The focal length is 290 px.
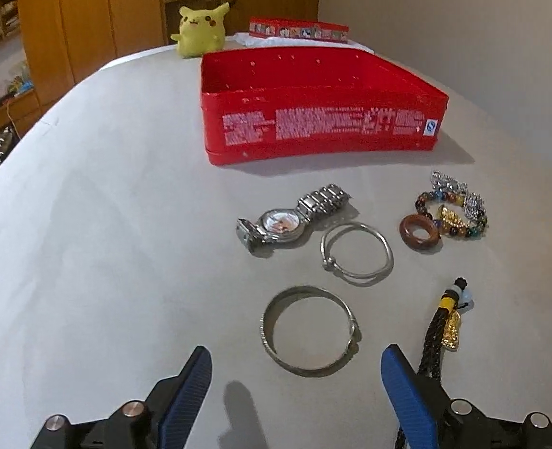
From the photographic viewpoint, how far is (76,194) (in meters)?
0.24

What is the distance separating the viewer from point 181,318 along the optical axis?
14.8 cm

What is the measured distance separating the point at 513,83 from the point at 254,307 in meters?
1.25

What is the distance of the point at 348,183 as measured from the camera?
9.28 inches

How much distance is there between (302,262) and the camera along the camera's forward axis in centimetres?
17.6

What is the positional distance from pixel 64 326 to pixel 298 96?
0.24 meters

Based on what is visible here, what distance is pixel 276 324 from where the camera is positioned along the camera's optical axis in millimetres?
145

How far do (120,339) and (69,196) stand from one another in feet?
0.60

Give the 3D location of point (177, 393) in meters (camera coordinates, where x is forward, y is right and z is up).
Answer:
(0.077, -0.032, -0.051)

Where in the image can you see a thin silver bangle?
[356, 248]

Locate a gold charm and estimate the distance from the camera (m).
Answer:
(451,332), 0.133 m

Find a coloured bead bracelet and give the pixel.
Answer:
(453,219)

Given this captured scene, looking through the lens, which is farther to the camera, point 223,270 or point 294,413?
point 223,270

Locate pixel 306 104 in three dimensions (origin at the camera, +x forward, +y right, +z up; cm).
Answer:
(23.5, 2.4, 10.3)

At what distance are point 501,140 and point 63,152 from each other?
2.110 ft

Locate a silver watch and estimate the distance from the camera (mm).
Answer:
(292,224), 192 mm

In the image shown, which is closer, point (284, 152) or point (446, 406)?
point (446, 406)

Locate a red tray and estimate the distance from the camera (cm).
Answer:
(320,130), 25.6 cm

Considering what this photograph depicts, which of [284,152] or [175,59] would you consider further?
[175,59]

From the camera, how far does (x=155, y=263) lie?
0.18 metres

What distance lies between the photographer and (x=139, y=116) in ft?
1.22

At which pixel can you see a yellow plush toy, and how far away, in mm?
(200, 32), 618 mm

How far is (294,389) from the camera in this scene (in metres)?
0.12
